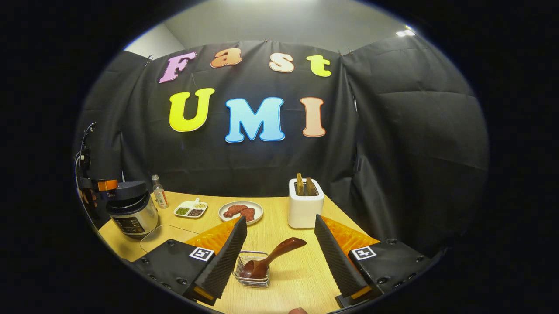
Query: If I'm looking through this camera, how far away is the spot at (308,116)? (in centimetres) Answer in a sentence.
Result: From where the picture was taken, the spot at (308,116) is about 87.4 cm away.
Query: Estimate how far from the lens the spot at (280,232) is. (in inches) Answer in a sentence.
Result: Along the camera's viewing axis, the spot at (280,232) is 17.9 in out.
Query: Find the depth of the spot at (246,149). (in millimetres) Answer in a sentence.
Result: The distance between the lens and the spot at (246,149) is 841 mm.
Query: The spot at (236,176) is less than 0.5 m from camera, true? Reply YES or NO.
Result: NO
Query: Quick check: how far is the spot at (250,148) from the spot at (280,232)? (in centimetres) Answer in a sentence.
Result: Going straight from the spot at (250,148) to the spot at (280,232) covers 57.9 cm.
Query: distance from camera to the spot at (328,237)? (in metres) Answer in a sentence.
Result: The spot at (328,237) lies at roughly 0.091 m from the camera.
